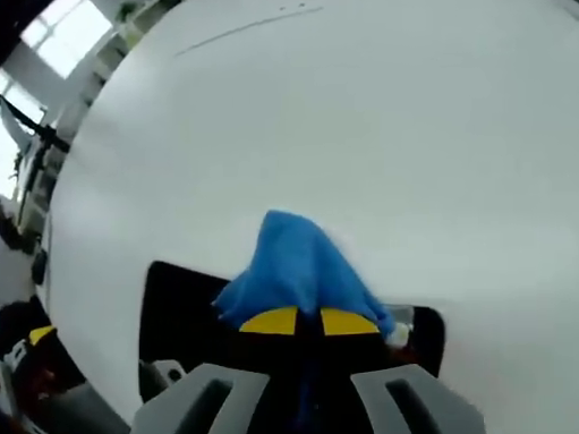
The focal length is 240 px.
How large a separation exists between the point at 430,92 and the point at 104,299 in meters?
0.399

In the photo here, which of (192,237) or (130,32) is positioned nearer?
(192,237)

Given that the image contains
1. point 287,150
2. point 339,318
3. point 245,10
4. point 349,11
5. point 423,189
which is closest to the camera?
point 339,318

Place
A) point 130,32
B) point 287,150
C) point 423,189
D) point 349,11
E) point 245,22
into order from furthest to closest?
point 130,32 > point 245,22 > point 349,11 > point 287,150 > point 423,189

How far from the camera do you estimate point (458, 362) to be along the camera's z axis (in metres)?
0.097

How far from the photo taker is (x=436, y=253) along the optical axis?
123 millimetres

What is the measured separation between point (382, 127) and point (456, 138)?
0.189 ft

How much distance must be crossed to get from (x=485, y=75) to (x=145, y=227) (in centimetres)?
36.8

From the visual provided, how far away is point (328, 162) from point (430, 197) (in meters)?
0.075

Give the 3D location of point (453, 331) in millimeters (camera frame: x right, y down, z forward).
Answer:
(95, 69, 104)

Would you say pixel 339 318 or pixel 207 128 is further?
pixel 207 128

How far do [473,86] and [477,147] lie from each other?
0.070 metres

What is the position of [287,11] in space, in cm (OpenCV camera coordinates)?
(-0.7, -31.5, 27.0)

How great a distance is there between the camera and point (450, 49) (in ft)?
0.516

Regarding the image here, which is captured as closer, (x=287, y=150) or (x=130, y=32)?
(x=287, y=150)

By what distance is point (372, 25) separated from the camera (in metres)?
0.201

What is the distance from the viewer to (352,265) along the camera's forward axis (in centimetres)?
13.9

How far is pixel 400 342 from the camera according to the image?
0.359ft

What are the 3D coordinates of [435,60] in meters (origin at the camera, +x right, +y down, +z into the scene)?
(0.139, -0.147, 0.160)

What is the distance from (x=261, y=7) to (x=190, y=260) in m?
0.436

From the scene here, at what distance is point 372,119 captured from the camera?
16.4 cm

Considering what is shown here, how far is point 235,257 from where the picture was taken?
16.8 centimetres

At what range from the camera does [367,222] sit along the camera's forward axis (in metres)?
0.143
